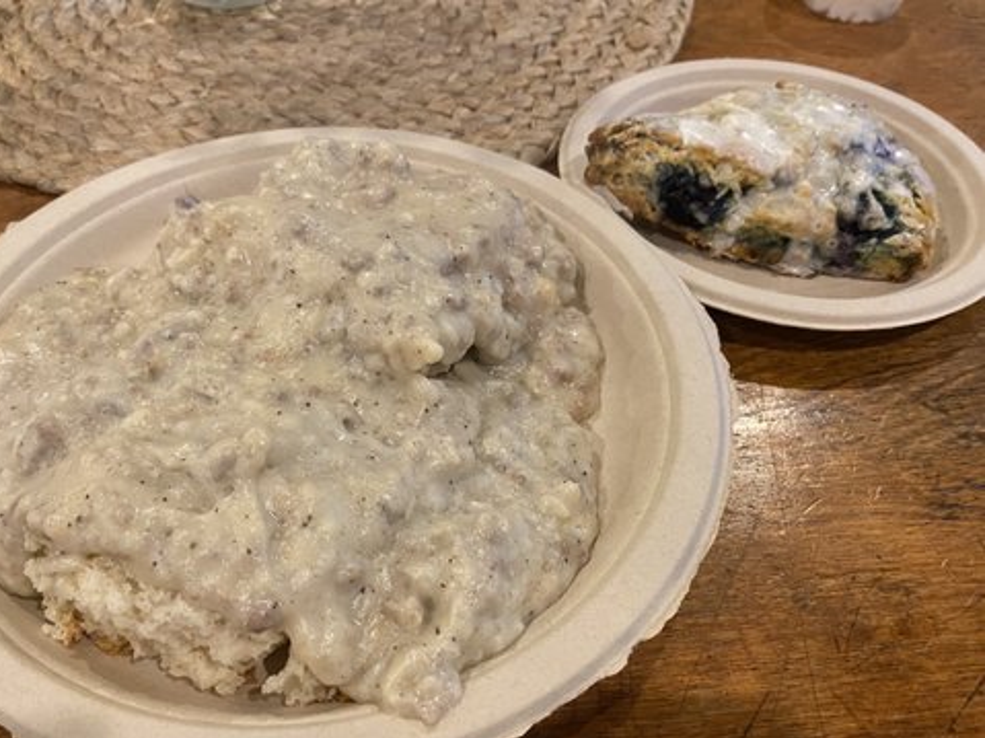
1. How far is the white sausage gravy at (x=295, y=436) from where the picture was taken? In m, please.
Approximately 0.389 metres.
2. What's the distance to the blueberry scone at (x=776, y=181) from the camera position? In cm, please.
The blueberry scone at (x=776, y=181) sits about 49.7 centimetres away.
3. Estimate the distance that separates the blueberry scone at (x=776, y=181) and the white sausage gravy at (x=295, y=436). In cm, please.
~20.1 centimetres
